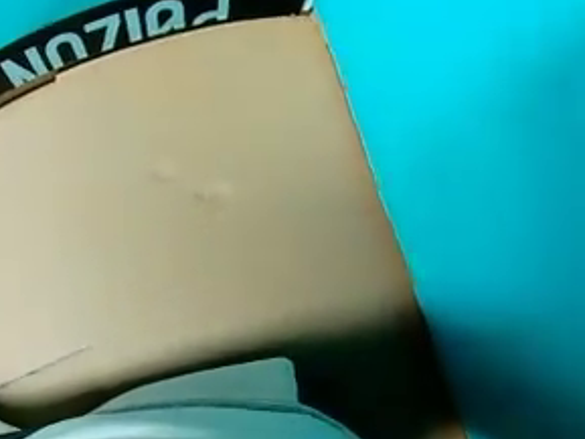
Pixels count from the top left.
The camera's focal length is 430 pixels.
> What's the distance to the point at x=262, y=239 from the camera position in inches?
6.9
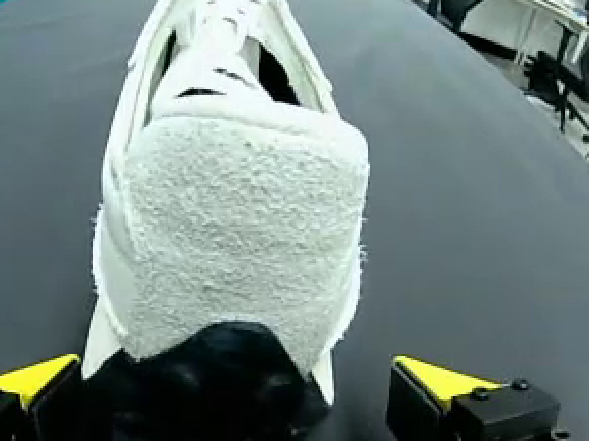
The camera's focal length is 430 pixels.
> What's the distance to the point at x=282, y=274 from the camera position in inches?
3.3
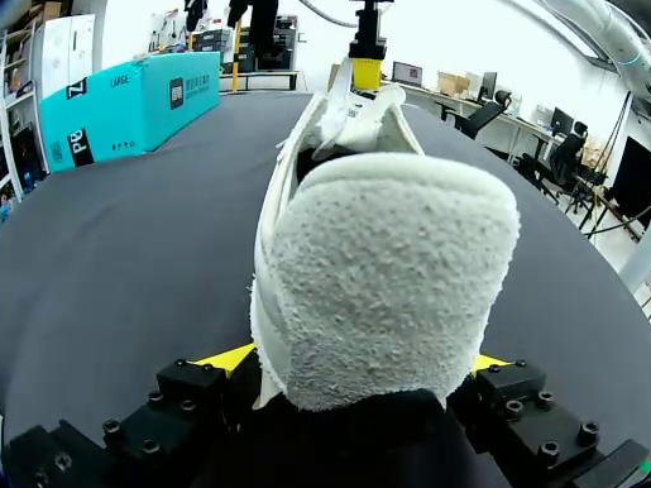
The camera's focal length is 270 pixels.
> What's the distance to the point at x=247, y=70 from the camera position in inches?
84.7
